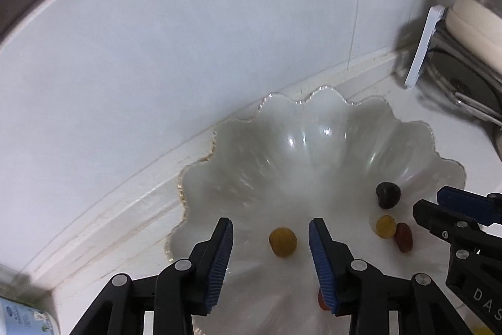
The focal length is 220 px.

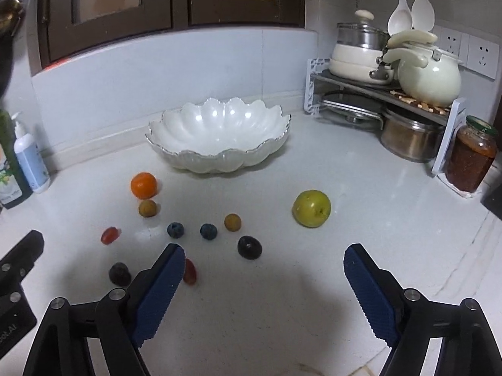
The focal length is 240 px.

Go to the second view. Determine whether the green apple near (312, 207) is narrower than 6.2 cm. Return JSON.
{"answer": true}
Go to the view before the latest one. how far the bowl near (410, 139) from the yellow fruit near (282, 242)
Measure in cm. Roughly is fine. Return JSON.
{"answer_cm": 18}
